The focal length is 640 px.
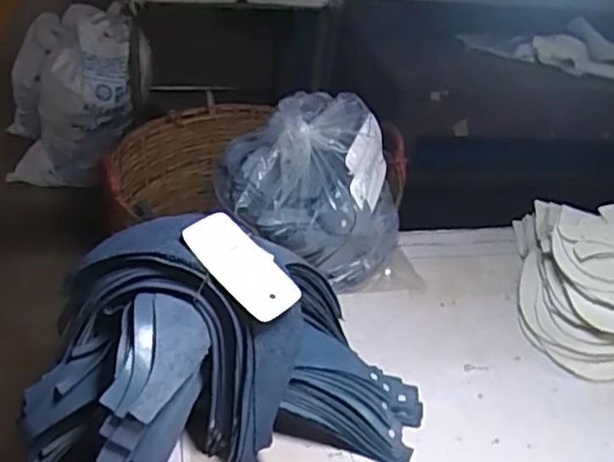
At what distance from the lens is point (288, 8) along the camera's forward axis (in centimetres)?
236.1

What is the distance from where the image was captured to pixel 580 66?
1.923 metres

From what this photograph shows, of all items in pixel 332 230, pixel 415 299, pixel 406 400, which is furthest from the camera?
pixel 415 299

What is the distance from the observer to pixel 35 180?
270.3cm

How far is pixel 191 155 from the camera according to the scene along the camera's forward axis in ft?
6.313

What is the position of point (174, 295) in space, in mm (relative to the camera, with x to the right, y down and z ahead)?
(-111, 54, 538)

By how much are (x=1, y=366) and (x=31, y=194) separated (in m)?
1.054

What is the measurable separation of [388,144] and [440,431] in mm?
1051

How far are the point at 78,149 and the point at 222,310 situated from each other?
6.746 ft

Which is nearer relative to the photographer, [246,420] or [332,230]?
[246,420]

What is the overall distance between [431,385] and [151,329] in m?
0.329

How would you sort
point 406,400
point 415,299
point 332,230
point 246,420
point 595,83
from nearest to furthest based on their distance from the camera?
point 246,420 → point 406,400 → point 332,230 → point 415,299 → point 595,83

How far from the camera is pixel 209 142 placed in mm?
1919

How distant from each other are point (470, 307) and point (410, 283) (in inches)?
3.25

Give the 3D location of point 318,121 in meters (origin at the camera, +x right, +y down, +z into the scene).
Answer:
(0.013, -0.128, 0.755)

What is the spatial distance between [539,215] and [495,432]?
1.295ft

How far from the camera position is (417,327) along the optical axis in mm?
782

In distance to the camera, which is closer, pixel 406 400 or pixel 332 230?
pixel 406 400

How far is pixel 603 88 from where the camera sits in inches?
75.65

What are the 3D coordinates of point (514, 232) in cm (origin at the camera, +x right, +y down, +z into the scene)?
(30.8, 0.2, 95.7)

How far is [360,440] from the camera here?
60.8 centimetres

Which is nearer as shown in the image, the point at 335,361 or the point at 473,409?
the point at 335,361

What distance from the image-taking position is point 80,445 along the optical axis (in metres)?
0.572
